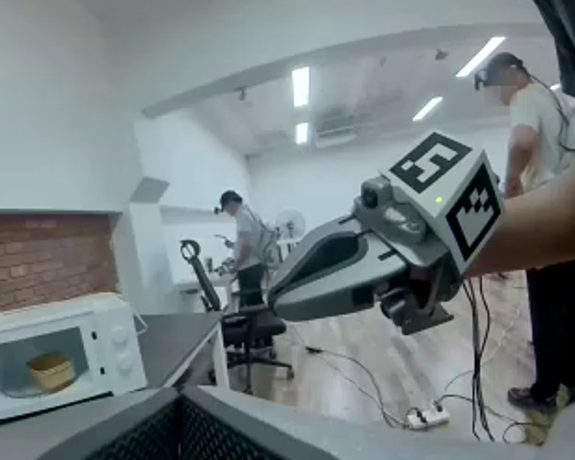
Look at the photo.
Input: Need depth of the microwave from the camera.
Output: 0.61 meters
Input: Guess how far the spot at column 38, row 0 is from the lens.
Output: 0.95 meters
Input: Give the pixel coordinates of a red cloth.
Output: I can't find the red cloth in this picture.
